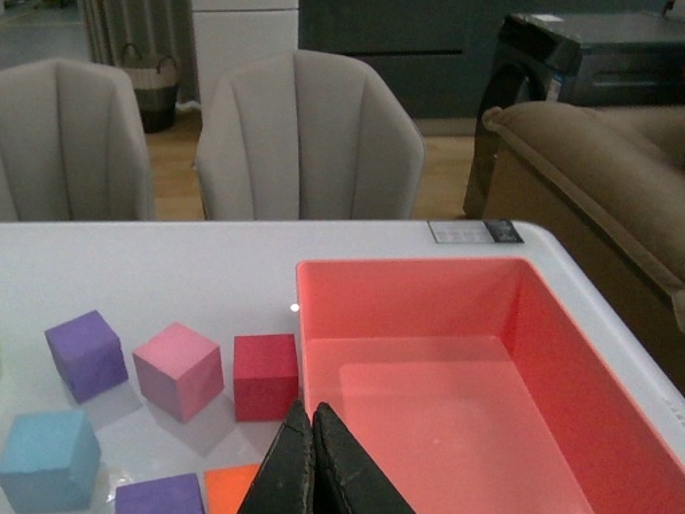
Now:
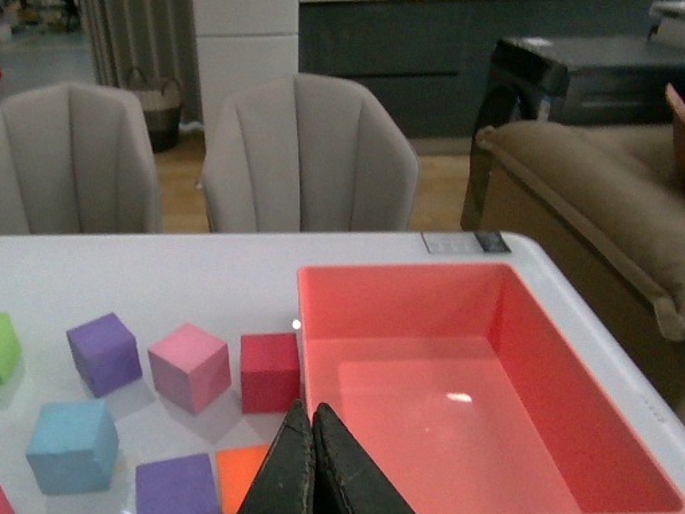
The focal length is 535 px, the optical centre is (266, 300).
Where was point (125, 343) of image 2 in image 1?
[108, 344]
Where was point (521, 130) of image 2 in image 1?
[529, 111]
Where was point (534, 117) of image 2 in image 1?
[543, 97]
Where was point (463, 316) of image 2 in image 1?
[475, 315]
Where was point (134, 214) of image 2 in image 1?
[125, 199]
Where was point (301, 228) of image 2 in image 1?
[300, 214]
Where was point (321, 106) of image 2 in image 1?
[322, 85]
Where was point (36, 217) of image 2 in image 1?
[23, 202]
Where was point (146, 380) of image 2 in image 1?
[132, 384]
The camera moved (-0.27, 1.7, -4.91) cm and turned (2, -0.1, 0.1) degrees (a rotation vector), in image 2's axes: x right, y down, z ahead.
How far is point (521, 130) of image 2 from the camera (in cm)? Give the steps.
Match in image 1: (529, 111)
Lens distortion: small
Without the rotation = (529, 111) rotated by (-2, 0.1, -0.1) degrees = (527, 131)
Parallax in x = 527 − 521 = 6 px, too small to triangulate
Estimated depth ≈ 154.2 cm
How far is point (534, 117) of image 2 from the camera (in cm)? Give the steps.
Match in image 1: (543, 97)
Lens distortion: small
Without the rotation = (543, 97) rotated by (-2, 0.1, -0.1) degrees = (540, 117)
Parallax in x = 540 − 534 = 6 px, too small to triangulate
Estimated depth ≈ 180.1 cm
